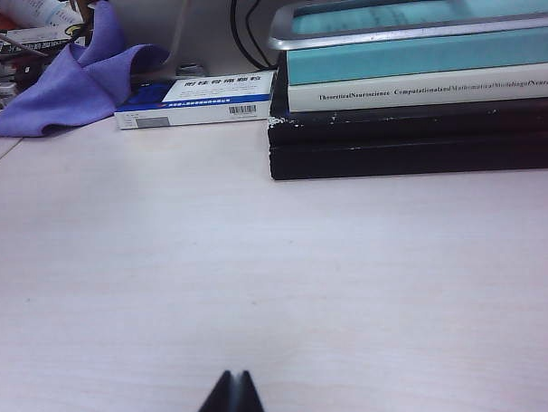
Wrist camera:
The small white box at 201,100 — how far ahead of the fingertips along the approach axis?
Projected onto the approach axis, the distance from the fingertips to the small white box at 201,100 comes to 41.9 centimeters.
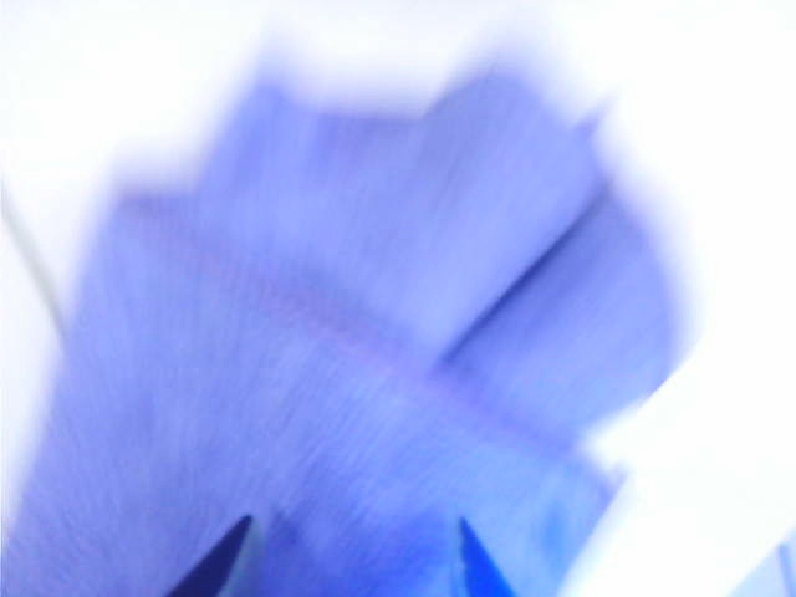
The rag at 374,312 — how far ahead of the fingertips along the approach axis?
Projected onto the approach axis, the distance from the fingertips to the rag at 374,312 comes to 8.2 centimeters.
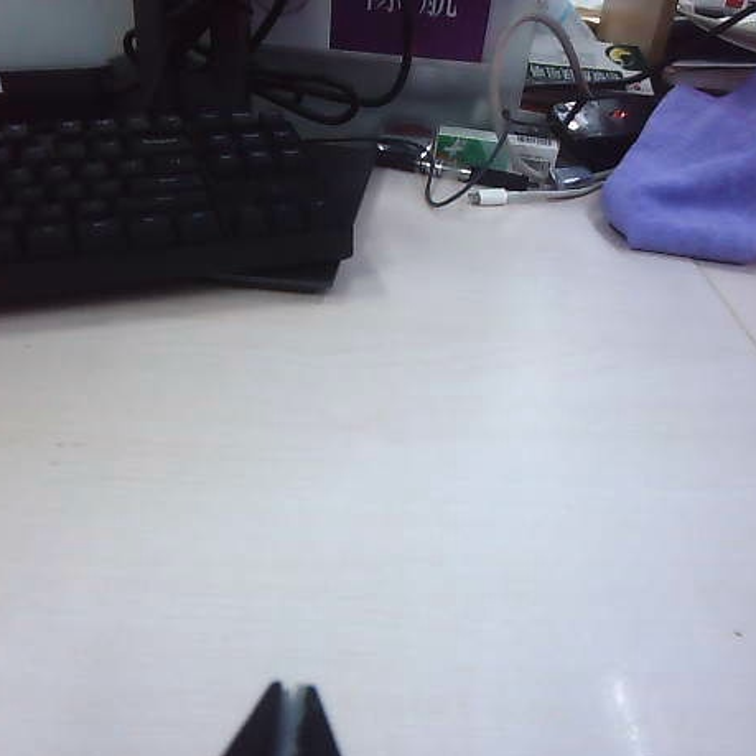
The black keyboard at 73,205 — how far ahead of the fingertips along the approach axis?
Projected onto the approach axis, the distance from the fingertips to the black keyboard at 73,205 comes to 31.7 centimeters.
